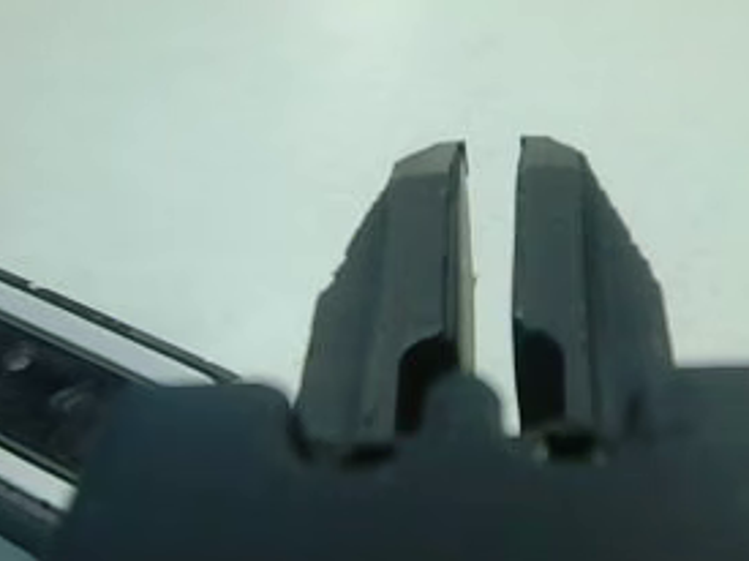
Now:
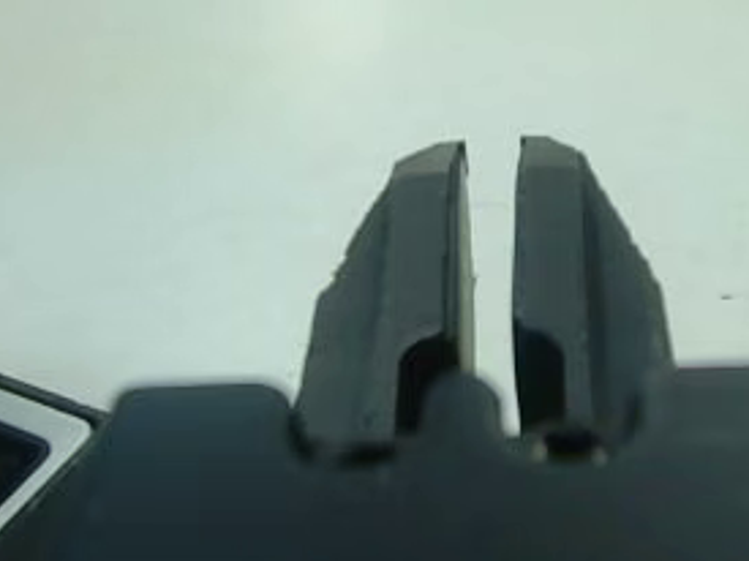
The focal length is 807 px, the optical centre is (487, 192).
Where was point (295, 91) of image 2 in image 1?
[379, 73]
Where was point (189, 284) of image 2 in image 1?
[286, 254]
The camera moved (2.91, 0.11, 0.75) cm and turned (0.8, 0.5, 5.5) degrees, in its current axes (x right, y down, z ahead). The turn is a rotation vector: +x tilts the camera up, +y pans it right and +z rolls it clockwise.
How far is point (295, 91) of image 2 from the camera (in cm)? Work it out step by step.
Same point in image 1: (379, 73)
Lens distortion: small
Corrected for the turn = (379, 73) rotated by (-0.8, -0.5, -5.5) degrees = (362, 96)
Parallax in x = 362 − 295 = 67 px
Pixels from centre = 362 − 487 = -125 px
Depth = (focal length × move right − pixels from centre × move ahead) ÷ parallax = (807 × 2.91 − (-125) × 0.75) ÷ 67 = (2348.37 − (-93.75)) ÷ 67 = 2442.12 ÷ 67 = 36.4 cm
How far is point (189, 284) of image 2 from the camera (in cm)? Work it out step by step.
Same point in image 1: (286, 254)
Lens distortion: small
Corrected for the turn = (286, 254) rotated by (-0.8, -0.5, -5.5) degrees = (286, 285)
Parallax in x = 286 − 189 = 97 px
Pixels from centre = 286 − 487 = -201 px
Depth = (focal length × move right − pixels from centre × move ahead) ÷ parallax = (807 × 2.91 − (-201) × 0.75) ÷ 97 = (2348.37 − (-150.75)) ÷ 97 = 2499.12 ÷ 97 = 25.8 cm
